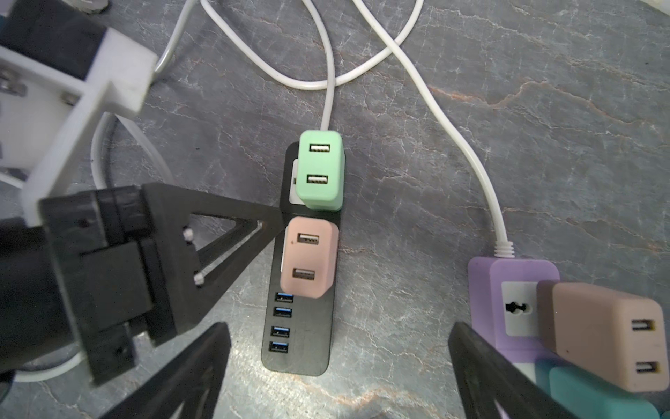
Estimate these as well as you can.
Measure how far the surface at x=547, y=242 and the black power strip at x=308, y=359 are from each other.

213 mm.

Tell me which of the purple power strip at x=484, y=290 and the green plug at x=321, y=170 sits nearer to the lens.

The green plug.

Distance of the black power strip at x=308, y=359 from camera < 110 mm?

No.

